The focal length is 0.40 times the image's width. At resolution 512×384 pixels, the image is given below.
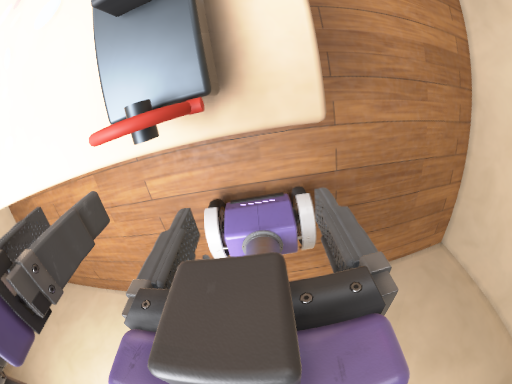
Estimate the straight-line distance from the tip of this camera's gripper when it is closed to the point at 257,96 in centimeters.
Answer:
25.5

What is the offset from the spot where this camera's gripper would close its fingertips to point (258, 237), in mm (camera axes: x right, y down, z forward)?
(13, 187, 752)

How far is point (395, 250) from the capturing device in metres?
1.550

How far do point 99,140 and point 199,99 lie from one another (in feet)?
0.390

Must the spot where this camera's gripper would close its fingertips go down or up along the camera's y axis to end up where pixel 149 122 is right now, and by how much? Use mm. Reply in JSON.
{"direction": "up", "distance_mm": 83}

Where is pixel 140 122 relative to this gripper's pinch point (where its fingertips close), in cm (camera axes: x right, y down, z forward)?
(-10.7, -8.2, 0.8)

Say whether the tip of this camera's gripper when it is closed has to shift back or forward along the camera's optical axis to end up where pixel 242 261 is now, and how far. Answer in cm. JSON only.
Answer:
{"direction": "back", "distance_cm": 10.5}

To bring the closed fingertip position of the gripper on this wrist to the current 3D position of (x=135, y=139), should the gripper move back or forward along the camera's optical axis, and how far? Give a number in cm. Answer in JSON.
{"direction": "forward", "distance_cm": 6.1}

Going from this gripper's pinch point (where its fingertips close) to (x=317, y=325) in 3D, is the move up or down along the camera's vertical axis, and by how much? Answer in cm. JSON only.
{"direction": "down", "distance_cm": 2.4}

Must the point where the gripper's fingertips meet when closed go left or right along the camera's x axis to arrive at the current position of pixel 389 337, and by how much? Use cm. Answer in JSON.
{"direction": "right", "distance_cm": 4.0}

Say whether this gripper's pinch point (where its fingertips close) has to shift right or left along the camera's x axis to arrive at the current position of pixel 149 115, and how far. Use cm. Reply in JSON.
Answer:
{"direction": "left", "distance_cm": 10.0}

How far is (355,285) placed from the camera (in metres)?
0.060

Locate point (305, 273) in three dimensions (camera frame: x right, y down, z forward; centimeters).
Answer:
(41.5, 68.3, 160.3)

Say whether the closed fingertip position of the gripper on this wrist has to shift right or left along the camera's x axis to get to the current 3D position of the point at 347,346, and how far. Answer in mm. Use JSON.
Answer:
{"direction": "right", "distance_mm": 27}

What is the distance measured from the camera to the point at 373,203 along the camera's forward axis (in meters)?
1.308

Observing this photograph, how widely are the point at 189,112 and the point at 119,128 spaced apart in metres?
0.082

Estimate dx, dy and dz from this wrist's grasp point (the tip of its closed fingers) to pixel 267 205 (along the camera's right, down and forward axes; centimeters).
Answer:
(5.9, 5.1, 87.6)

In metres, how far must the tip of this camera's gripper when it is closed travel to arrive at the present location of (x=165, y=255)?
0.074

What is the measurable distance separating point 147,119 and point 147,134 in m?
0.059

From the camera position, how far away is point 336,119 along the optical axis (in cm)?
105.1
